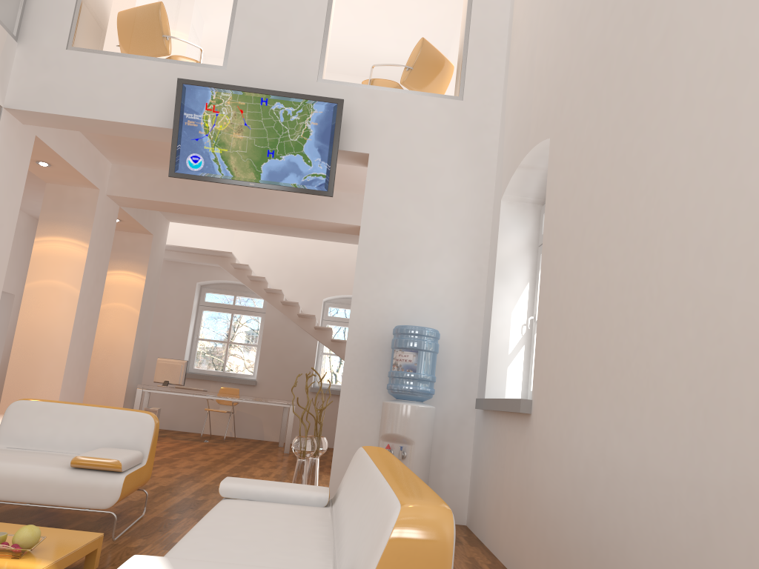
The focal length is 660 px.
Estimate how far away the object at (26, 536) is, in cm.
261.3
